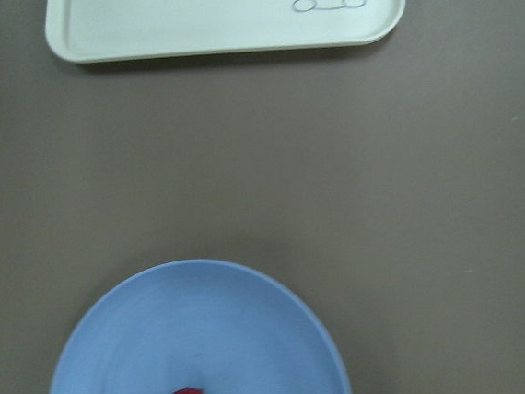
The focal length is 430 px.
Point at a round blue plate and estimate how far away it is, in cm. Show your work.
Pixel: (204, 330)
Edges: (71, 336), (330, 336)
Apparent span = 330 - 71 = 259 px
True span ≈ 18.7 cm
Depth = focal length * true span / apparent span = 430 * 18.7 / 259 = 31.0 cm
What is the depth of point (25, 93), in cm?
38.1
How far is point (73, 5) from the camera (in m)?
0.39
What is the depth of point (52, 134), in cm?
37.2
